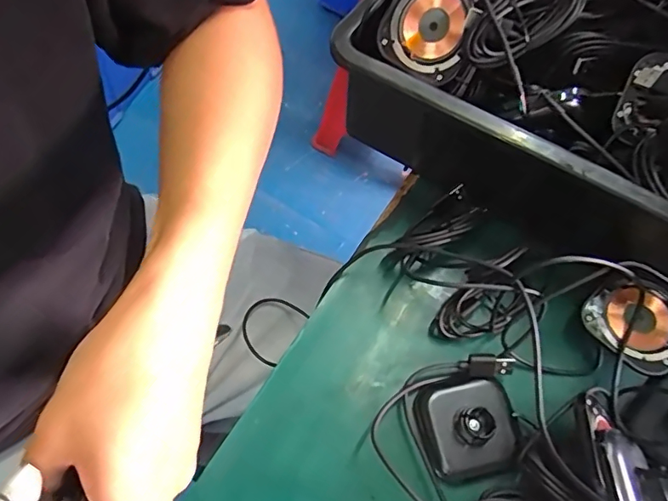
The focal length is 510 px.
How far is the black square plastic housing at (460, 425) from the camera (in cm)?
30.8
